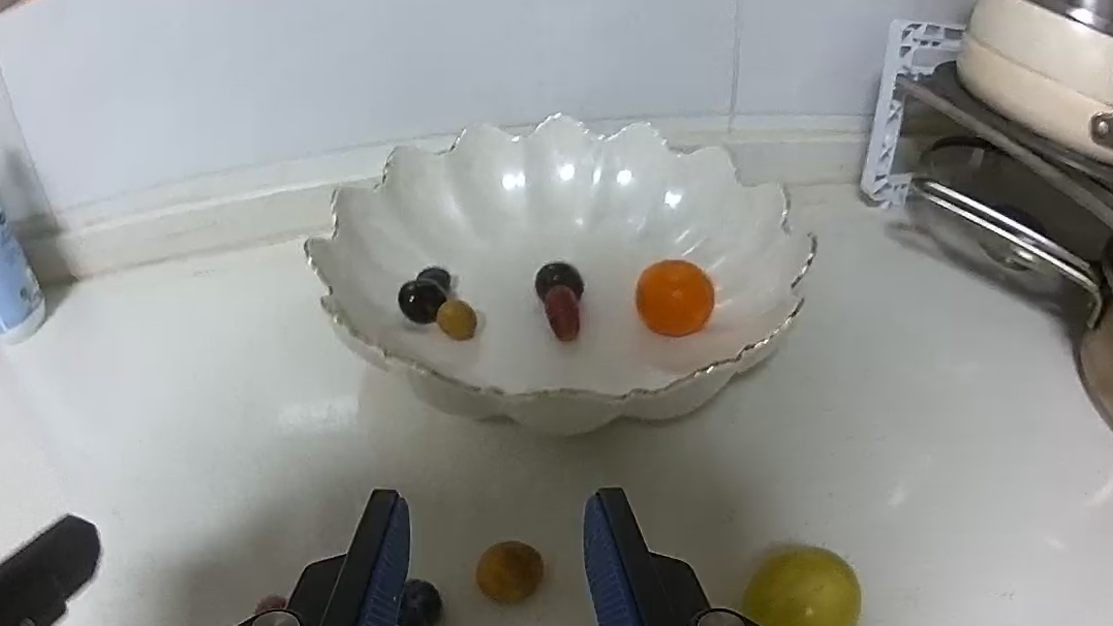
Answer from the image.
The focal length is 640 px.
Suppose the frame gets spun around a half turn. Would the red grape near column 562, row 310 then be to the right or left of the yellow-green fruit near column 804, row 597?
Right
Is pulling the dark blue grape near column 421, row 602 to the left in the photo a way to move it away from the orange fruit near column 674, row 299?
Yes
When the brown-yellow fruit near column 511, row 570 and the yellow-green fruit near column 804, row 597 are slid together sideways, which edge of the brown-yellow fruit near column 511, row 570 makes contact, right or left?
Right
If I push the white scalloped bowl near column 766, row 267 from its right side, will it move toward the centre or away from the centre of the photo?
Toward the centre
